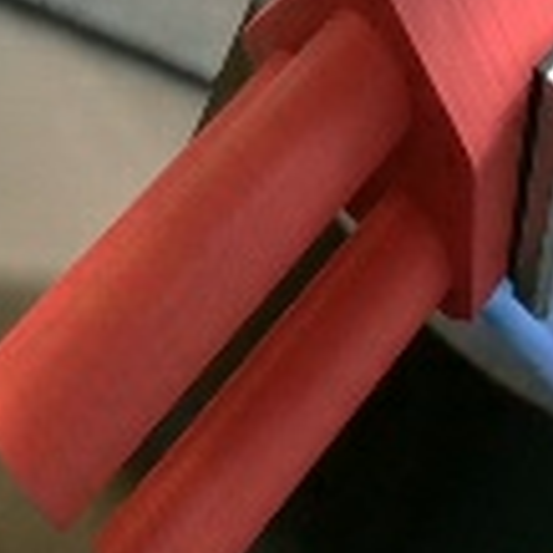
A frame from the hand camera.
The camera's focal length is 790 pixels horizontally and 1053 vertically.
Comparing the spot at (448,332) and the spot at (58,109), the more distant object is the spot at (58,109).
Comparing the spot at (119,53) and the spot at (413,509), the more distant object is the spot at (119,53).
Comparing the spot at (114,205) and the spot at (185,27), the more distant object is the spot at (185,27).
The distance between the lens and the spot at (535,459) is 145mm.
